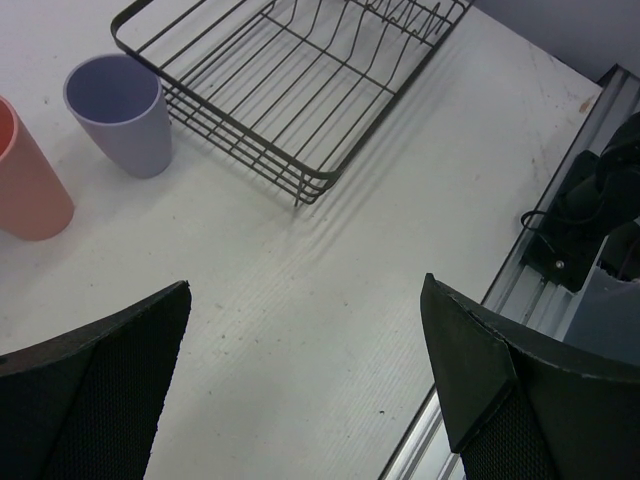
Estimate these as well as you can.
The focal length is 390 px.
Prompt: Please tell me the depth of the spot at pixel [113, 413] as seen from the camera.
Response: 95 mm.

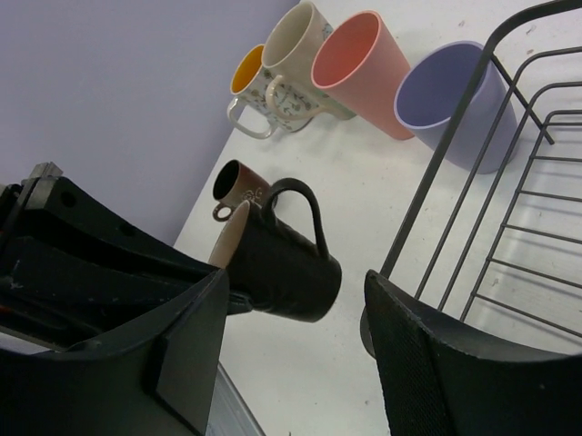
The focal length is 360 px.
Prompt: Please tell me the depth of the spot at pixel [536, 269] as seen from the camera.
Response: 274 mm.

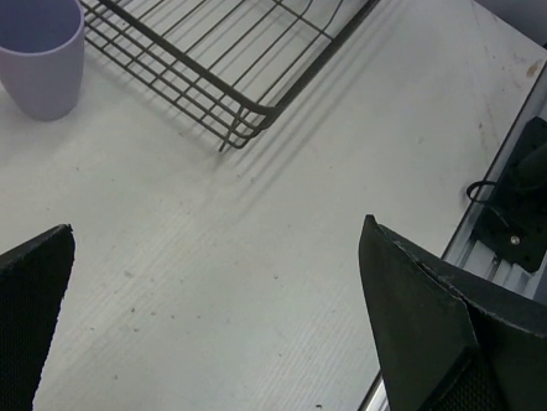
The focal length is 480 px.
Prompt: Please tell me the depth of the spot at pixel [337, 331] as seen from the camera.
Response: 420 mm.

